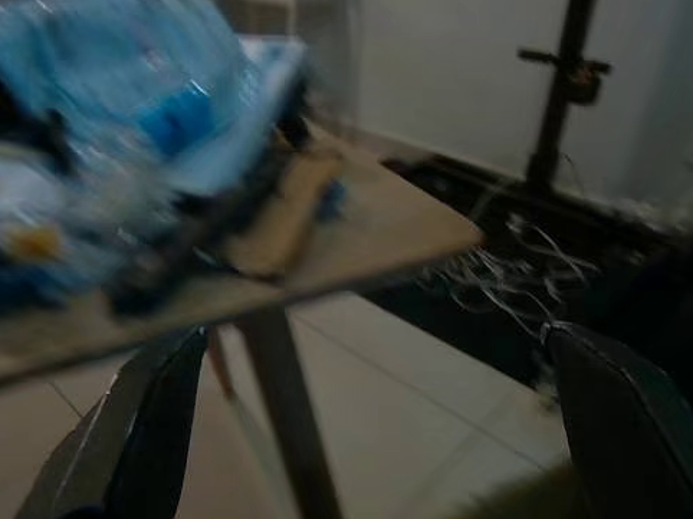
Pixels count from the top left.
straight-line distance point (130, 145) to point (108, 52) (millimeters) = 80
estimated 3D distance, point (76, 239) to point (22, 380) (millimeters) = 90
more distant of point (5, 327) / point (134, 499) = point (5, 327)
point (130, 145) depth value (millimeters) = 432
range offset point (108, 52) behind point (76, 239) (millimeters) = 90
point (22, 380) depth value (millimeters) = 312
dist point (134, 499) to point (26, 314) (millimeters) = 312
